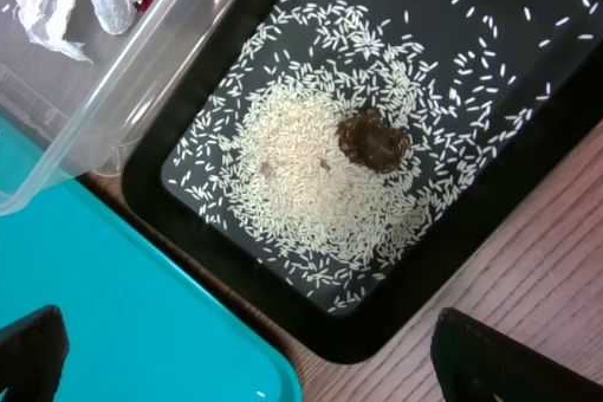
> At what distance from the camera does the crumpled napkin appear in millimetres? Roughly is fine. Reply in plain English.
About 227 millimetres from the camera.
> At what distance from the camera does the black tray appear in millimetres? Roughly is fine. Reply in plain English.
About 256 millimetres from the camera.
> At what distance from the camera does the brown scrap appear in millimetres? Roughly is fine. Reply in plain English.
About 241 millimetres from the camera.
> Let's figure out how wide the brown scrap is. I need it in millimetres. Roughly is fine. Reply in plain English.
30 millimetres or so.
